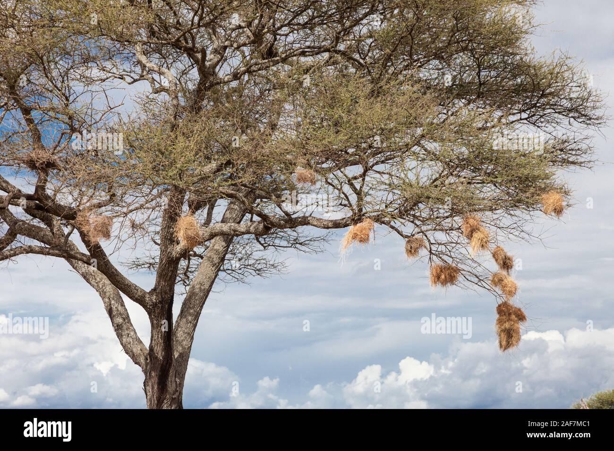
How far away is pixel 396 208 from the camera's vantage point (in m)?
7.22

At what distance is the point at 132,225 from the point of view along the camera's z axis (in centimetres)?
757

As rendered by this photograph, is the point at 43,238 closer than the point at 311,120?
No

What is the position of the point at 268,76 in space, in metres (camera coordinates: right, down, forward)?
(-0.65, -2.56, 9.55)

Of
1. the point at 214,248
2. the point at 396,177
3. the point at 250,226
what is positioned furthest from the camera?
the point at 214,248

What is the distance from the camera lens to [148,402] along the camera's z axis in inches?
374

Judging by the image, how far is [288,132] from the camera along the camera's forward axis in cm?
771

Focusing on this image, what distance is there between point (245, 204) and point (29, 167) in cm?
334

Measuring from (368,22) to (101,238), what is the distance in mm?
5657

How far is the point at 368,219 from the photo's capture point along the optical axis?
694 cm

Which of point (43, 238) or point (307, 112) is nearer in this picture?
point (307, 112)

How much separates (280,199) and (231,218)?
2724 mm

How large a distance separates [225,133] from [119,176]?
69.2 inches

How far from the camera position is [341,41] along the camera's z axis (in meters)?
9.70

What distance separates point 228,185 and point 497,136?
151 inches

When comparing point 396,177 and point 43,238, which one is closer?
point 396,177

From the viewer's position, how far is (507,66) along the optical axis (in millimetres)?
9875

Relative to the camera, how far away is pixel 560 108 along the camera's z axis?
10562 mm

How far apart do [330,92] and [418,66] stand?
249 centimetres

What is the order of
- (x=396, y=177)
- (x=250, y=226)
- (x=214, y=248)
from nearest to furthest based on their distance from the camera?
(x=396, y=177) < (x=250, y=226) < (x=214, y=248)

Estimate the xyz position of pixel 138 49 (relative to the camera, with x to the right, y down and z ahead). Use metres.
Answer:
(-2.92, -3.05, 9.66)

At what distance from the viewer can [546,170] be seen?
7574 mm

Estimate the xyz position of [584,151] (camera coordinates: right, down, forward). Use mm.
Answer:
(5088, -1358, 10258)
